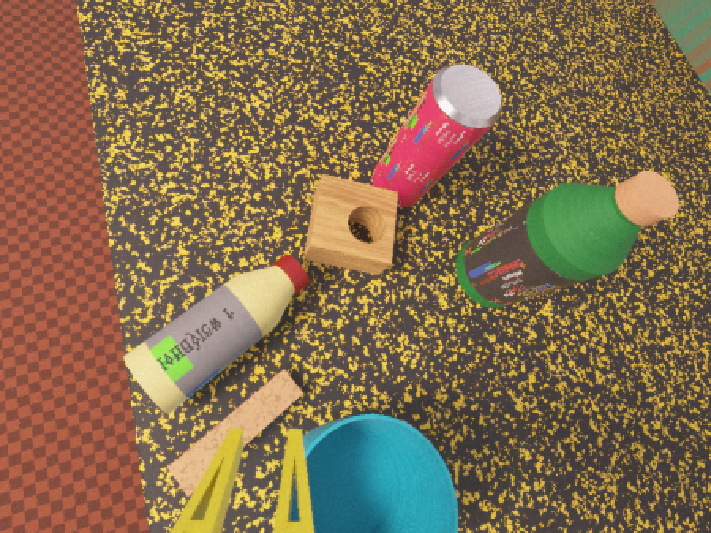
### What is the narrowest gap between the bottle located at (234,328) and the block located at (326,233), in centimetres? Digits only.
2

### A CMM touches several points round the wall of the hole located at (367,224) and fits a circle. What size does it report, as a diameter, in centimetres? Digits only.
3

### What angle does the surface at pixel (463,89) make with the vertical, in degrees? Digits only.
90

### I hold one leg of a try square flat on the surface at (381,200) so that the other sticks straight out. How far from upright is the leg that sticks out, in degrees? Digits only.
1

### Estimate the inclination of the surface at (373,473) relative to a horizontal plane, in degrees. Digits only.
0

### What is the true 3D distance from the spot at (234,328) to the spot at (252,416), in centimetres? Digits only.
7

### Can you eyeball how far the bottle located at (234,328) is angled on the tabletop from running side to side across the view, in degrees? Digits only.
43

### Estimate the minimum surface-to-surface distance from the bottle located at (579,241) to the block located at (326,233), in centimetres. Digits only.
8

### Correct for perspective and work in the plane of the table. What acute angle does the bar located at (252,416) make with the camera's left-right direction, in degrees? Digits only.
41

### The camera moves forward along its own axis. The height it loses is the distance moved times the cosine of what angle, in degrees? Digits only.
24

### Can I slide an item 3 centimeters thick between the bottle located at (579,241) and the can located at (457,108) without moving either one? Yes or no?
Yes

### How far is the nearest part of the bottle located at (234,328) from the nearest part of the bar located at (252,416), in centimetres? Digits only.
3

